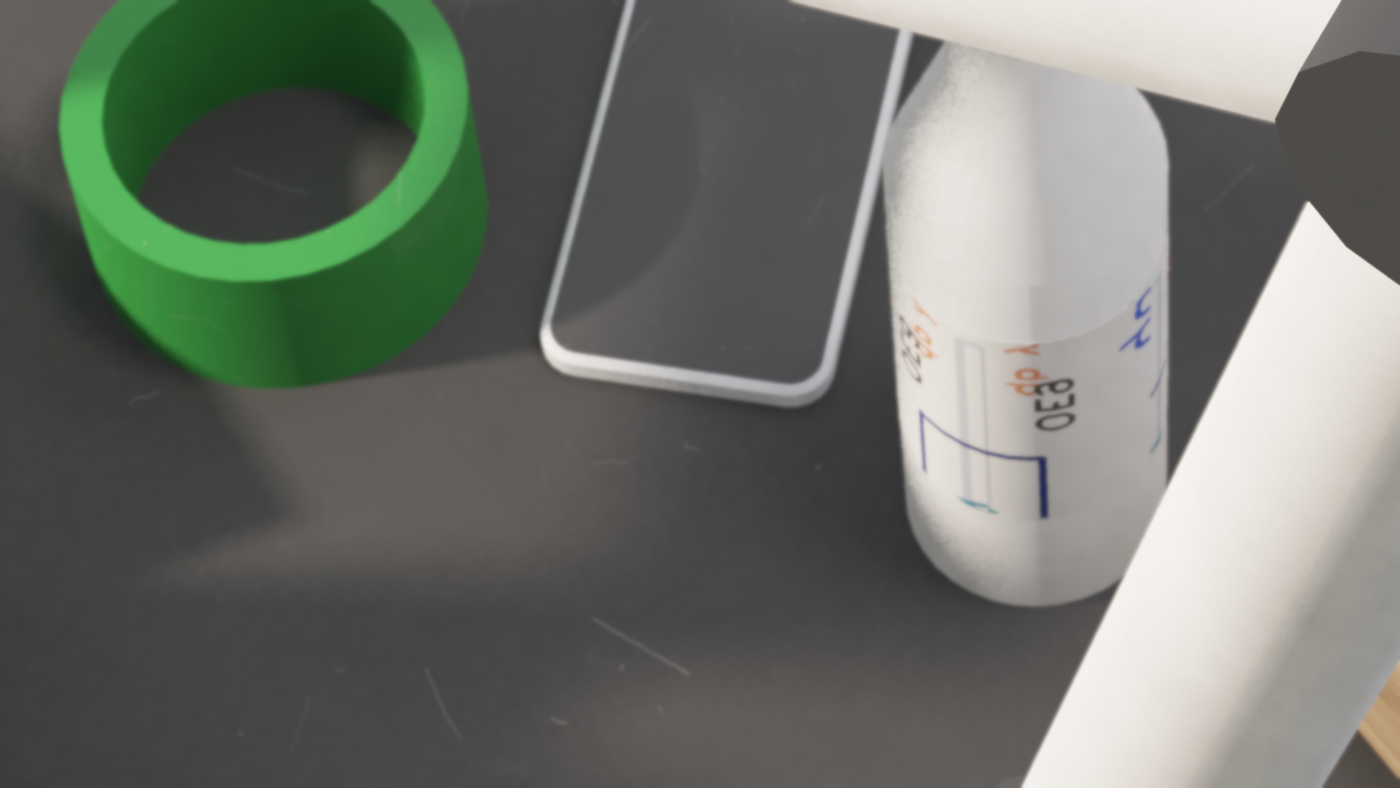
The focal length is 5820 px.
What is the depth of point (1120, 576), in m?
1.330
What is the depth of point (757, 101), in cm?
139.5
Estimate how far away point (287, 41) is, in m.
1.399
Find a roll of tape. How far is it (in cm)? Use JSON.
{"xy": [307, 282], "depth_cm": 133.4}
